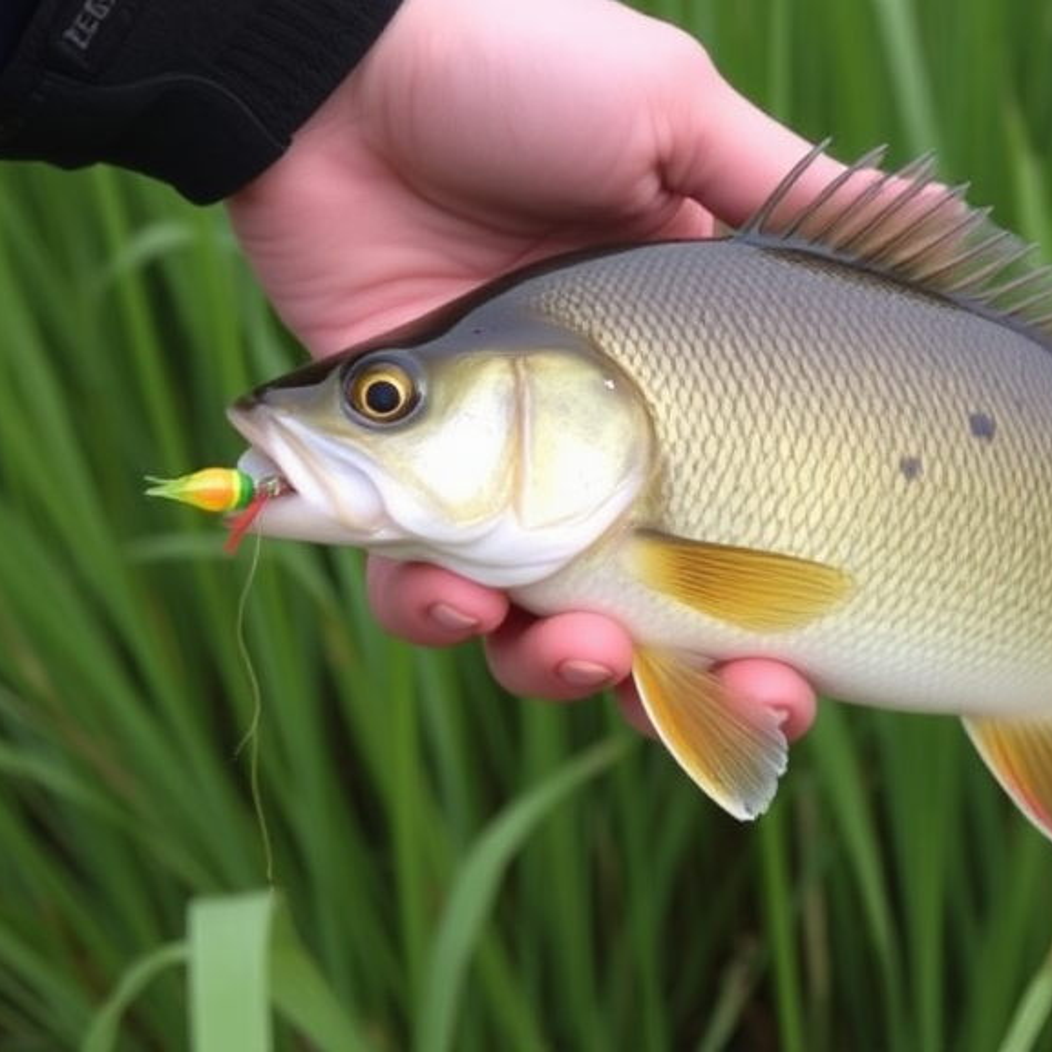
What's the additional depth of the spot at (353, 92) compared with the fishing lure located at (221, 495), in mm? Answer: Roughly 152 mm farther from the camera.
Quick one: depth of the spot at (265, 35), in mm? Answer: Roughly 853 mm from the viewpoint.
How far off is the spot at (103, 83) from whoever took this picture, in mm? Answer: 841 mm, roughly.
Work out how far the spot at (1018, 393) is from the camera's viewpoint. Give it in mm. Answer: Approximately 775 mm.
